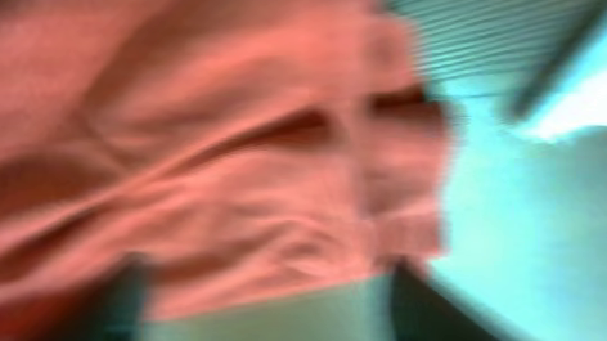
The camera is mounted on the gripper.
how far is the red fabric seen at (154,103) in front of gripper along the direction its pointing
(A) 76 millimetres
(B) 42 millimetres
A
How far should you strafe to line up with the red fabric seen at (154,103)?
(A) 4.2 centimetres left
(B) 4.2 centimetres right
A
